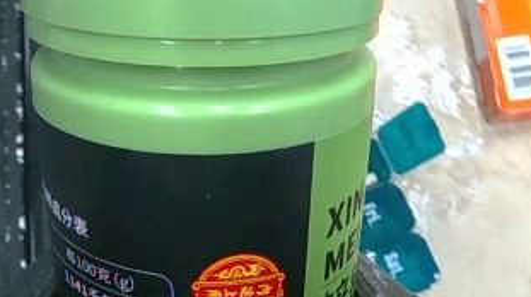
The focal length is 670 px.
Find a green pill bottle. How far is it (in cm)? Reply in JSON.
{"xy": [204, 19], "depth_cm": 7.1}
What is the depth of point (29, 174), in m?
0.393
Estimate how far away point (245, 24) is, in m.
0.072
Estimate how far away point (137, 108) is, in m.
0.076
